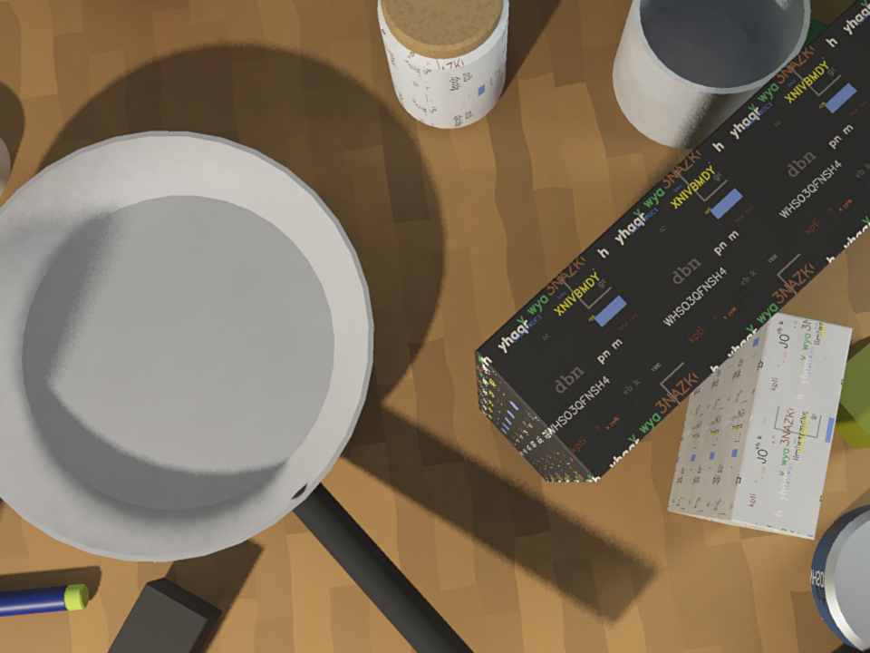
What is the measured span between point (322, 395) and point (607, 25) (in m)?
0.281

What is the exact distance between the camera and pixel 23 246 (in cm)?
66.2

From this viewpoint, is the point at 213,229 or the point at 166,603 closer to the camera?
the point at 166,603

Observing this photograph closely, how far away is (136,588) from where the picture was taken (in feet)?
2.156

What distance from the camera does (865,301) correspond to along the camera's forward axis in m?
0.661

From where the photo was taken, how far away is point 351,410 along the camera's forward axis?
0.625 m

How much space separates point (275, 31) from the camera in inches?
27.52

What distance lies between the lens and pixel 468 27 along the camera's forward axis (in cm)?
56.4

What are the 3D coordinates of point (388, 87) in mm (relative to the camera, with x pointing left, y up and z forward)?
(28, 145, 691)

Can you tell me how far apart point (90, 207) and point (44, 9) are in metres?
0.136

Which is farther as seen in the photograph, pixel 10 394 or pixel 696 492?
pixel 10 394

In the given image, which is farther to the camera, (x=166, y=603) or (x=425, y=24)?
(x=166, y=603)

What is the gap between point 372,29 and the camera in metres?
0.697

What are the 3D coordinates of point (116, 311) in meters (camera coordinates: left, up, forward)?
(0.189, 0.009, 0.676)

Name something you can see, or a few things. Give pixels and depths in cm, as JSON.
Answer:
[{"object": "box", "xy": [690, 267], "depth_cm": 37.1}]

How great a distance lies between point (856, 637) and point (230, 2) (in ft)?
1.685

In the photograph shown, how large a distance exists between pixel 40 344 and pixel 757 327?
45.6 centimetres

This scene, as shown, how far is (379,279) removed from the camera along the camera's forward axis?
0.675 m
